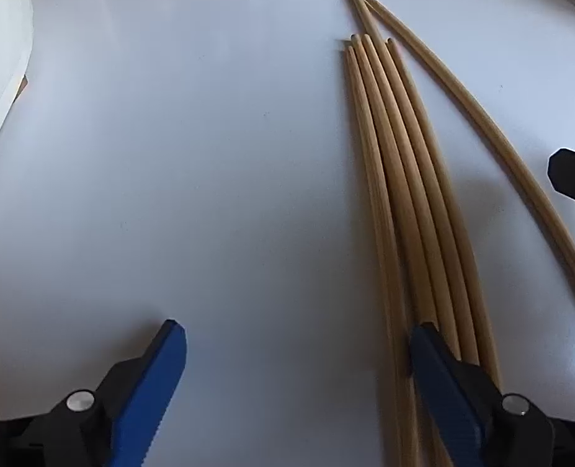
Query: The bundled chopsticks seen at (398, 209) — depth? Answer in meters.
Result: 0.141
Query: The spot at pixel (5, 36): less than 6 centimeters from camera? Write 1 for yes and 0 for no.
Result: 0
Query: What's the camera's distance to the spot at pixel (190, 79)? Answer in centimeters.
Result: 16.6
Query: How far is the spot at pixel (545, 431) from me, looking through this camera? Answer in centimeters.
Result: 5.9
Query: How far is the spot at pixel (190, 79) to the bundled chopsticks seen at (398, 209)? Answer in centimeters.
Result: 11.2
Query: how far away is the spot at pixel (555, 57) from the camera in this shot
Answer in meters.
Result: 0.193
